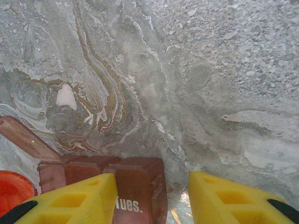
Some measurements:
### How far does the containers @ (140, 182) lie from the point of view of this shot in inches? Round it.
3 inches.

